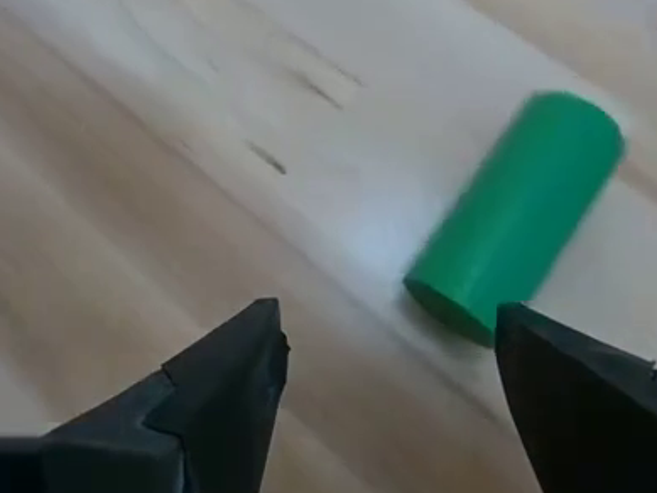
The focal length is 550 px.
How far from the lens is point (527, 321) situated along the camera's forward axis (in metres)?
0.092

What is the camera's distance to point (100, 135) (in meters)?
0.179

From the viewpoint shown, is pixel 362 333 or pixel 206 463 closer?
pixel 206 463

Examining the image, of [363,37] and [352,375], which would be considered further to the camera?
[363,37]

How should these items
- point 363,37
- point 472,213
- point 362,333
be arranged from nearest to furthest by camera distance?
point 472,213 < point 362,333 < point 363,37

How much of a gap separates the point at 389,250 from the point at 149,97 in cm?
9.4

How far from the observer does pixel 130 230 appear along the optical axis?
170mm

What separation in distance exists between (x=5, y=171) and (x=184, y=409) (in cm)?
14.9

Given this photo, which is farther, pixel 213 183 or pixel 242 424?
pixel 213 183

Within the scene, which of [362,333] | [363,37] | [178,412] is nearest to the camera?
[178,412]

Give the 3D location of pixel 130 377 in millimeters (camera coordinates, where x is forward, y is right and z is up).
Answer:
(158, -56, -37)

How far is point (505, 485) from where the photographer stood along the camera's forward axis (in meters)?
0.141

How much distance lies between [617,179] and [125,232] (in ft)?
0.489

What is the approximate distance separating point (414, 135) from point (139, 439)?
13.1cm

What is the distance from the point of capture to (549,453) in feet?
0.276

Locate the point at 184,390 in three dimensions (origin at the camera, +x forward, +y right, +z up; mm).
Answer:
(70, -18, -18)

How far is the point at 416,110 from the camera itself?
0.171 metres

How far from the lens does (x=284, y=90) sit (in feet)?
0.581

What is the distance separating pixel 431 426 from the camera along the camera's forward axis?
14.7 cm

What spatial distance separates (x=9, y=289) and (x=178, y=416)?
0.131 metres

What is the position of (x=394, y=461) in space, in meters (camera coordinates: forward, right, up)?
(0.146, 0.018, -0.057)

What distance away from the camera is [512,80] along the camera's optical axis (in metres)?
0.170

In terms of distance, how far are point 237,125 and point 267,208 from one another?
3.0 centimetres
